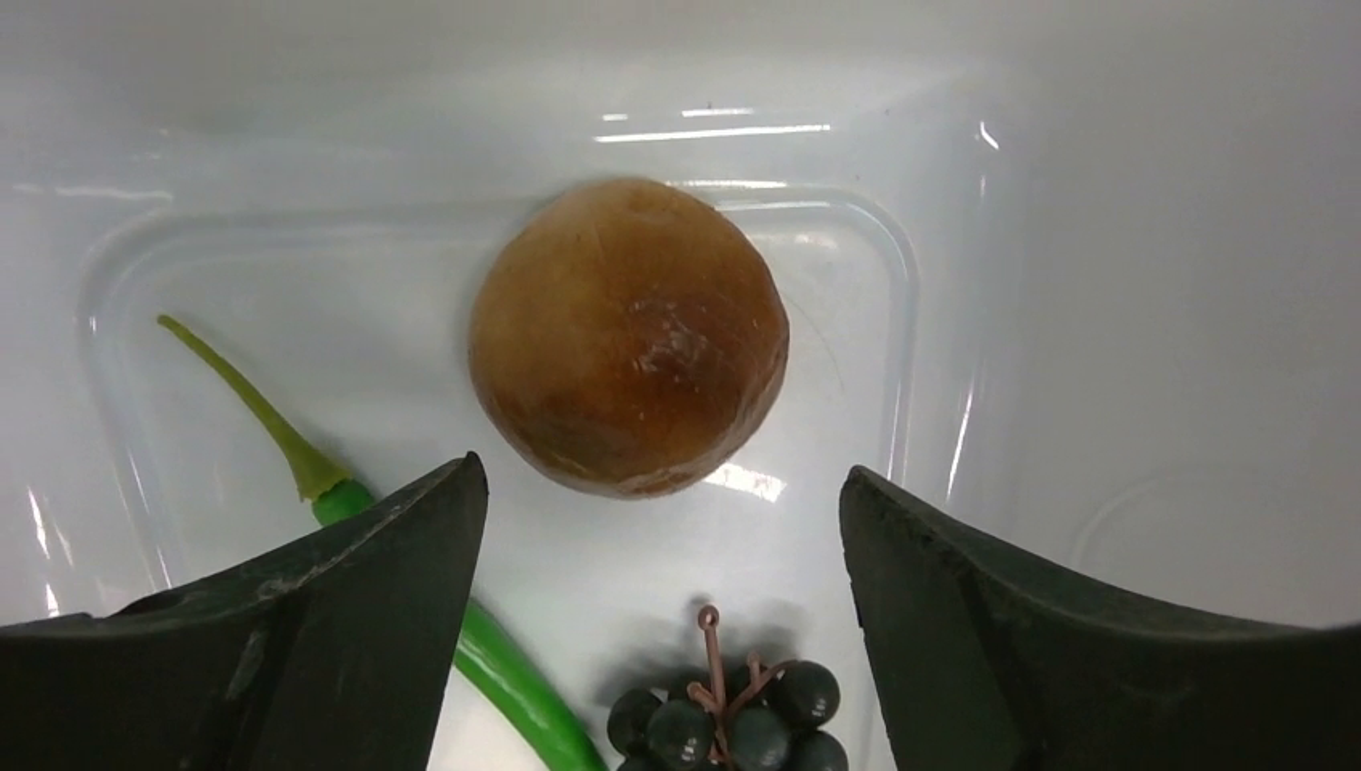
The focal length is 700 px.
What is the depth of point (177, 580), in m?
0.173
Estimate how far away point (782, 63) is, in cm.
15.8
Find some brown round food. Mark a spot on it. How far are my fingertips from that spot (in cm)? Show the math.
Where the fingertips would meet: pixel (658, 480), depth ≈ 14.9 cm
Brown round food: pixel (631, 322), depth ≈ 13.3 cm
Forward = object depth - fingertip depth = 13.3 - 14.9 = -1.6 cm
Right of the fingertips ≈ -0.5 cm
Down from the fingertips ≈ -3.2 cm
Total distance = √(forward² + right² + down²) = √((-1.6)² + (-0.5)² + (-3.2)²) = 3.6 cm
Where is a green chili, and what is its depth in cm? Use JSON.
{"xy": [493, 662], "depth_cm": 18.8}
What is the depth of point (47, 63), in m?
0.132
